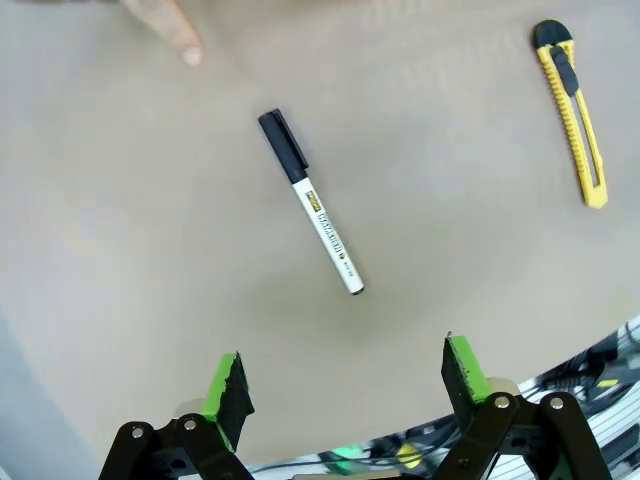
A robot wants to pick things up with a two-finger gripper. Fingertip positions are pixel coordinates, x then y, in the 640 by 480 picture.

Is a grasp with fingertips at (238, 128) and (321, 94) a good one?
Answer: No

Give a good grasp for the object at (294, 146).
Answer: [[276, 212], [346, 186]]

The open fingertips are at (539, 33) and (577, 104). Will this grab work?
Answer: No

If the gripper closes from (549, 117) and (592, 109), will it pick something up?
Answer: Yes

